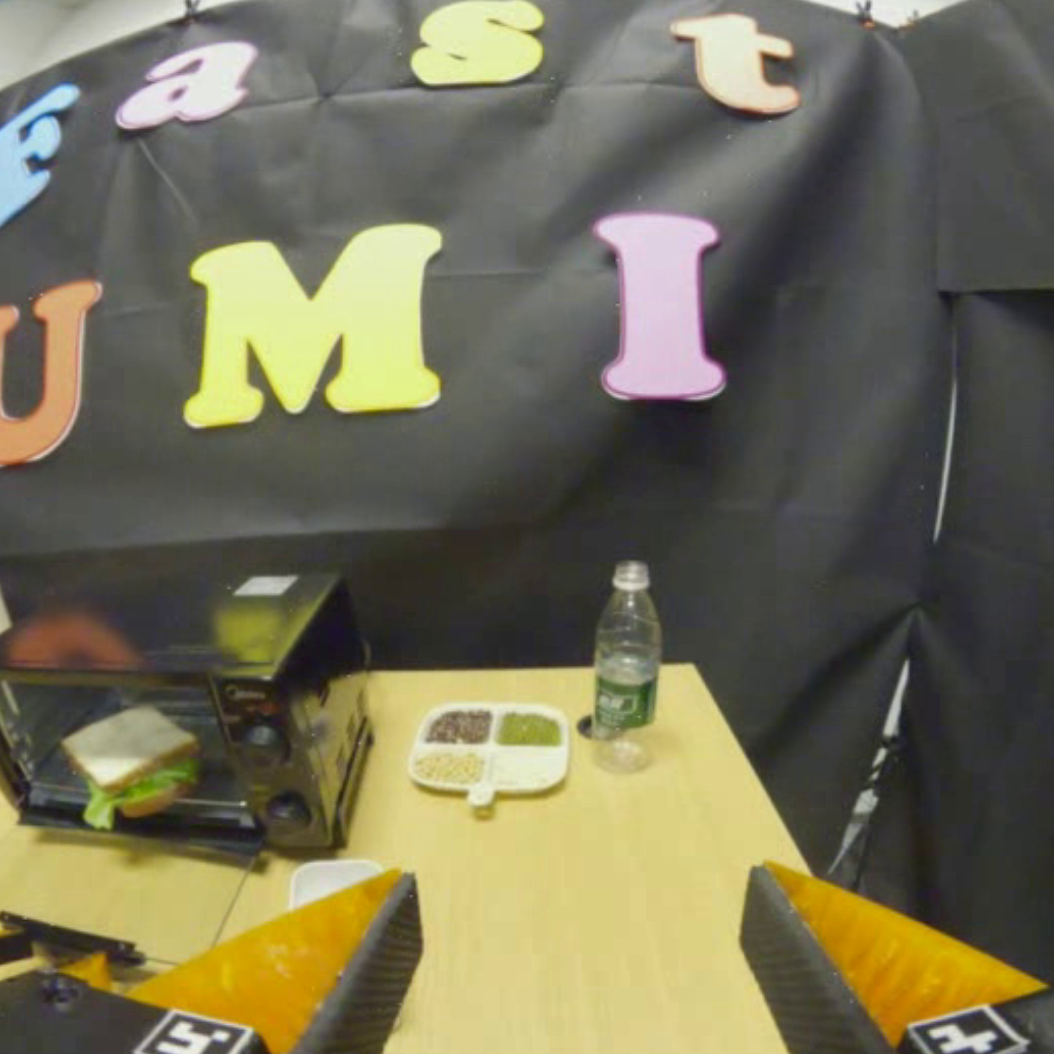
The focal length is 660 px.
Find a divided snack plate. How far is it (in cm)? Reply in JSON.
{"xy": [461, 757], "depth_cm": 63.6}
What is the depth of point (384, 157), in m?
0.621
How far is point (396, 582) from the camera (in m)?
0.832
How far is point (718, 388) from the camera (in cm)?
75.1
